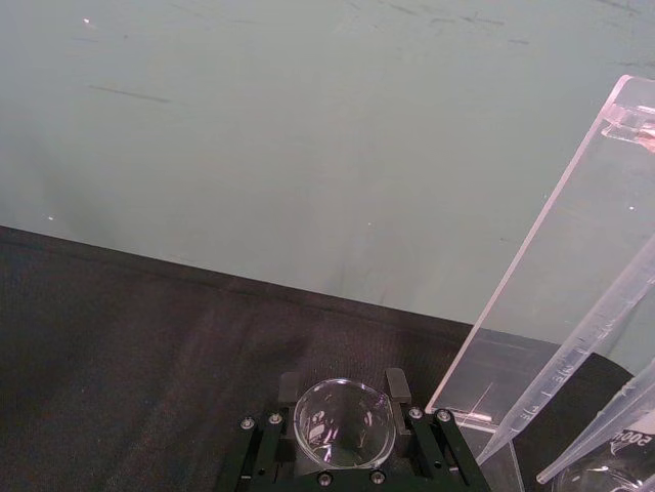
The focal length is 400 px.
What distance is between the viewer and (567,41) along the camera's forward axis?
0.480 m

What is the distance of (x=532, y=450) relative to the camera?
9.05 inches

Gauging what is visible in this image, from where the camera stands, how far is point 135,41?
55.1 centimetres

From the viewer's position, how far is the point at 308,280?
2.640 ft

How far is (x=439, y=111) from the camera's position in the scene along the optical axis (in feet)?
1.819

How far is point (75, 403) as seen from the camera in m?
0.202

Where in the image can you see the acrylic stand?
[541, 308]

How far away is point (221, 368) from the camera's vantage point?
0.765 ft

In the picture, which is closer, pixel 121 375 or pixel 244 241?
pixel 121 375

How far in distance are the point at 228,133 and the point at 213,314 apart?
42.4 centimetres

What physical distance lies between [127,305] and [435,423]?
8.01 inches

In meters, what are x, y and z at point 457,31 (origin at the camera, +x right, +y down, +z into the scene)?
(0.162, -0.265, 0.490)

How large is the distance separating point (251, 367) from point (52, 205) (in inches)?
27.86

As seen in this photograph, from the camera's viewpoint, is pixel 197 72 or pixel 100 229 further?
pixel 100 229

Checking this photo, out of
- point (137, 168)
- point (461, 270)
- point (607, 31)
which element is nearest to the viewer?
point (607, 31)

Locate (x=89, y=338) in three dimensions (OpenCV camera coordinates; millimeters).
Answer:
(-137, 53, 232)

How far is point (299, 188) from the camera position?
26.26 inches

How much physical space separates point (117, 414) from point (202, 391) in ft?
0.138
